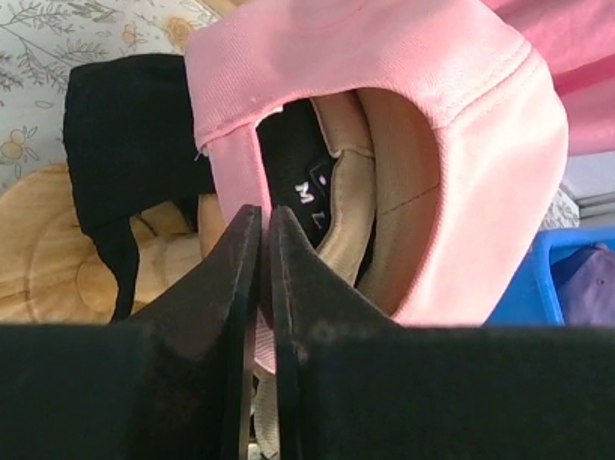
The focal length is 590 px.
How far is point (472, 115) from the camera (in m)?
0.18
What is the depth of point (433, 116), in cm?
17.0
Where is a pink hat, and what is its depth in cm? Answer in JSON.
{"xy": [451, 87], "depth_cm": 17.8}
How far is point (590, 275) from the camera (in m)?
0.60
